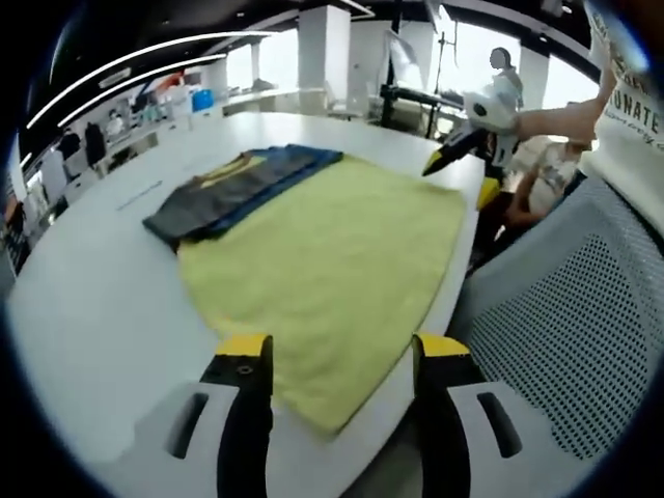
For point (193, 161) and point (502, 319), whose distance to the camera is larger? Point (193, 161)
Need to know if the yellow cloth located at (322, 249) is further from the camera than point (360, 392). Yes
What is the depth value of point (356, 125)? Around 64.8 centimetres
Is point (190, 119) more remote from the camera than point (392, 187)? Yes
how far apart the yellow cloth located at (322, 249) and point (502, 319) Around 18.1 centimetres
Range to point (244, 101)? Around 206.5 centimetres
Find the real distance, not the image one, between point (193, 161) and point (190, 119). Around 197.2 centimetres
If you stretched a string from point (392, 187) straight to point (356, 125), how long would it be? Around 44.7 centimetres
